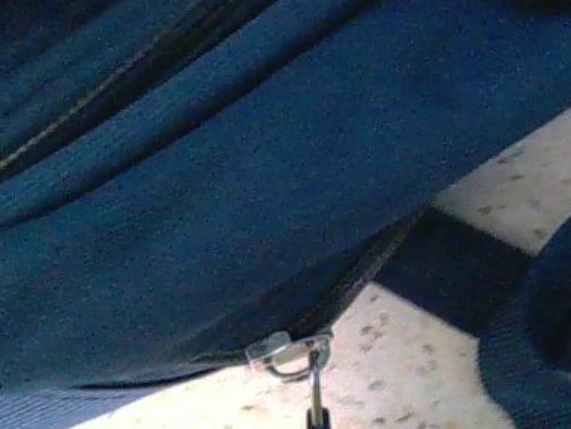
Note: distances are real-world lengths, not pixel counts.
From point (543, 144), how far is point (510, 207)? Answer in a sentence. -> The Euclidean distance from point (543, 144) to point (510, 207) measures 1.8 cm.
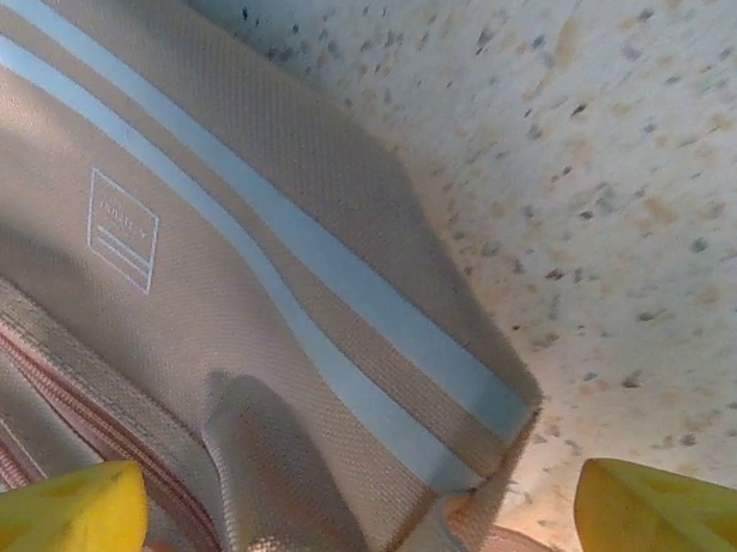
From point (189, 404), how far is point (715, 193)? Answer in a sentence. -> The Euclidean distance from point (189, 404) to point (715, 193) measures 11.3 cm.
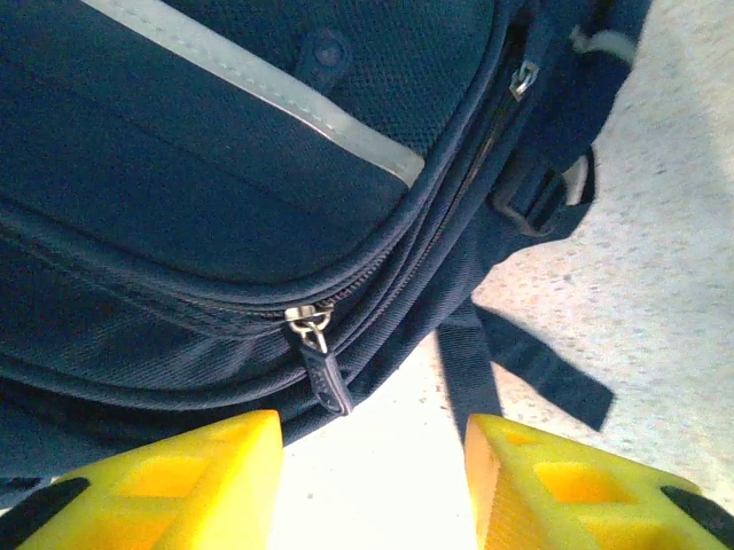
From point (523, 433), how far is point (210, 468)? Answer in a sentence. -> The Euclidean distance from point (523, 433) to point (210, 468) measures 5.4 cm.
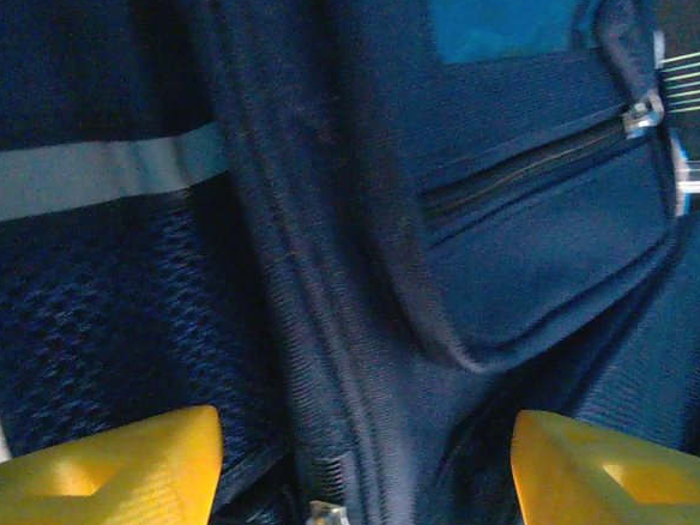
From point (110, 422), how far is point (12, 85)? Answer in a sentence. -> The Euclidean distance from point (110, 422) to point (12, 85) measures 6.2 cm.
